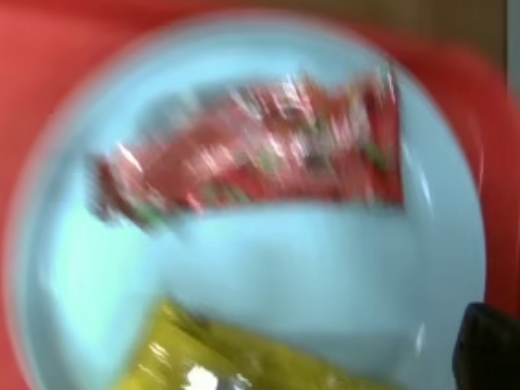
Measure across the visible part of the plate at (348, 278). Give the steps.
Real size ~ 19.1 cm
Opposite edges: (5, 257), (477, 197)
Apparent size = sqrt((477 - 5)**2 + (257 - 197)**2) = 476 px
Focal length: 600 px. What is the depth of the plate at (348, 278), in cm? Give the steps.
Depth = focal length * real size / apparent size = 600 * 19.1 / 476 = 24.1 cm
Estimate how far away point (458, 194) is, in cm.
24.7
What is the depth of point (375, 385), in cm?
23.5
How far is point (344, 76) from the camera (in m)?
0.24
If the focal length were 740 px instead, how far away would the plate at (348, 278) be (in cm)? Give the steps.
Depth = focal length * real size / apparent size = 740 * 19.1 / 476 = 29.7 cm
